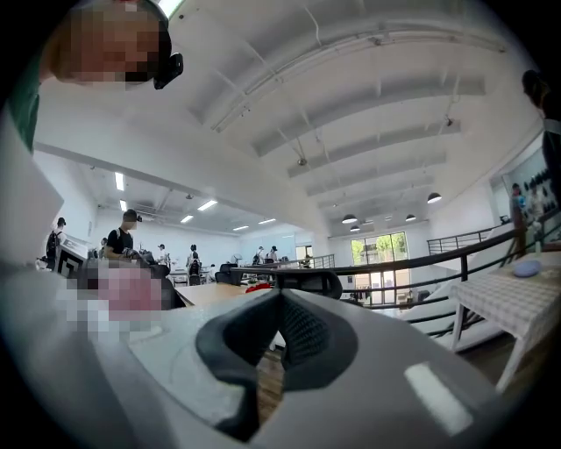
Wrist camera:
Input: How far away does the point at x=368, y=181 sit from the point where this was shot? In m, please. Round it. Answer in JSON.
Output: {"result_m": 4.4}
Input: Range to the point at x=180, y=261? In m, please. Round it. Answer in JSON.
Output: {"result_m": 5.4}
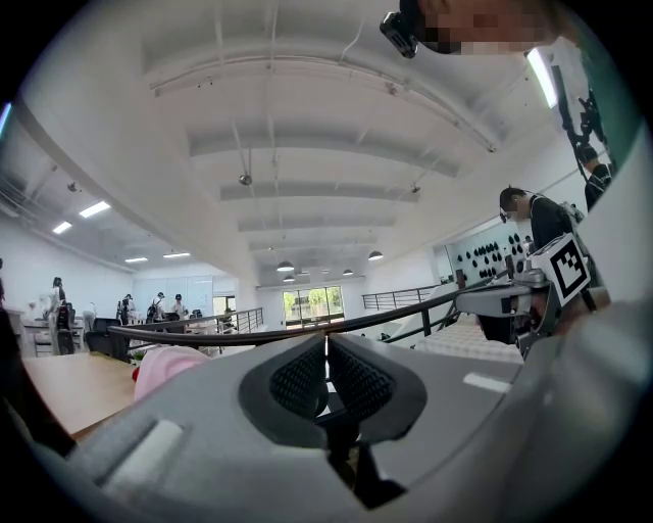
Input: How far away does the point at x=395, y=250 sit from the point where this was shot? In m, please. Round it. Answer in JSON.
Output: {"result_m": 6.3}
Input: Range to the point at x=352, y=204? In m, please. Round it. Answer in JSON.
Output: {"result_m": 4.7}
